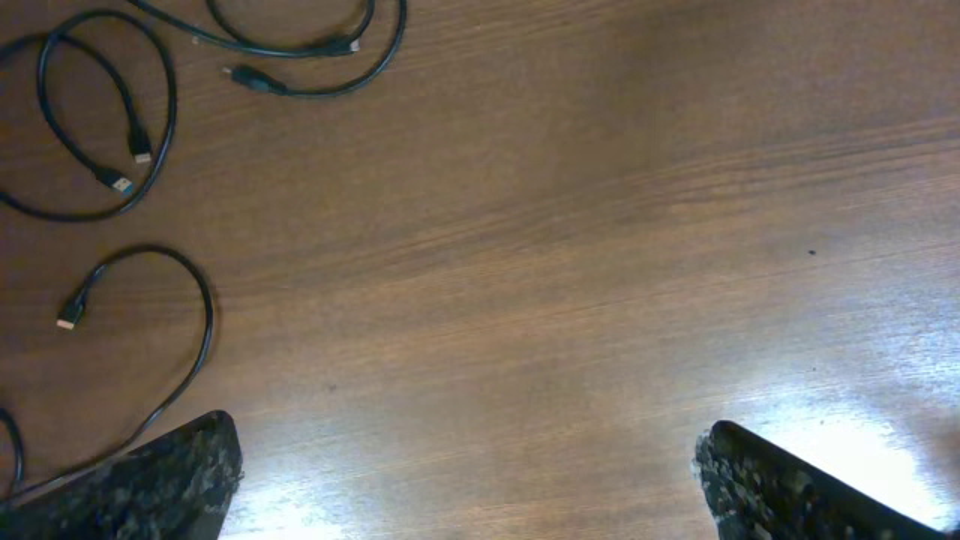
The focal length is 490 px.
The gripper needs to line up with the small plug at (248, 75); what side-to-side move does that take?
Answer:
The lateral offset of the small plug at (248, 75) from the gripper fingertips is 8.1 inches to the left.
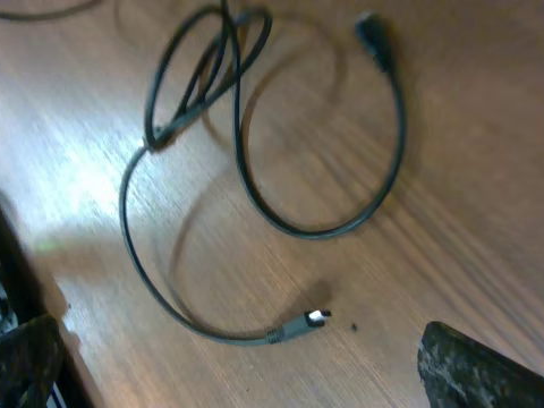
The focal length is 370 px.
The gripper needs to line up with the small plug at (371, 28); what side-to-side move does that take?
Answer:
The lateral offset of the small plug at (371, 28) from the gripper fingertips is 3.4 inches to the right.
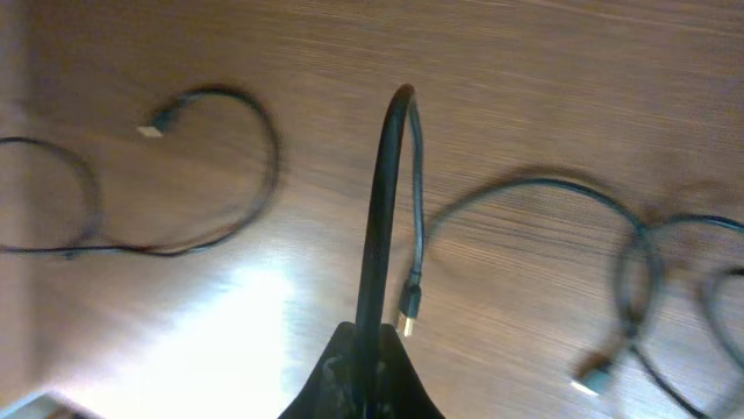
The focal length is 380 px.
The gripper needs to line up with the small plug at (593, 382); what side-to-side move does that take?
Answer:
The lateral offset of the small plug at (593, 382) from the gripper fingertips is 6.9 inches to the right.
